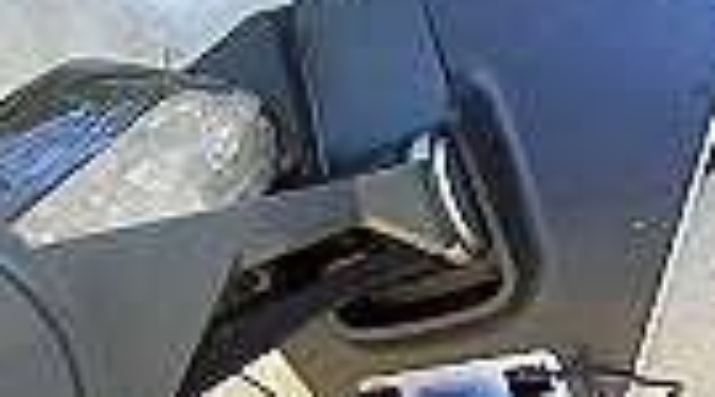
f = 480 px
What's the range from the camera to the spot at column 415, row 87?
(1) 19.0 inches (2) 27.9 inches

1

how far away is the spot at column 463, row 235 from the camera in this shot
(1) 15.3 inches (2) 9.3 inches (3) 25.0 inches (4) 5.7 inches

1

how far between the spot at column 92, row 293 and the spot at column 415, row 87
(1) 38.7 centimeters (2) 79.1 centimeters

1

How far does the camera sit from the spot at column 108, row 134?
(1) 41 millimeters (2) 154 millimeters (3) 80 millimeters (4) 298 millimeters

4

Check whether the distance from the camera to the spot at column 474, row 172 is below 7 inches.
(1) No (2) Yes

1

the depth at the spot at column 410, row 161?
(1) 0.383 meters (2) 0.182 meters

1

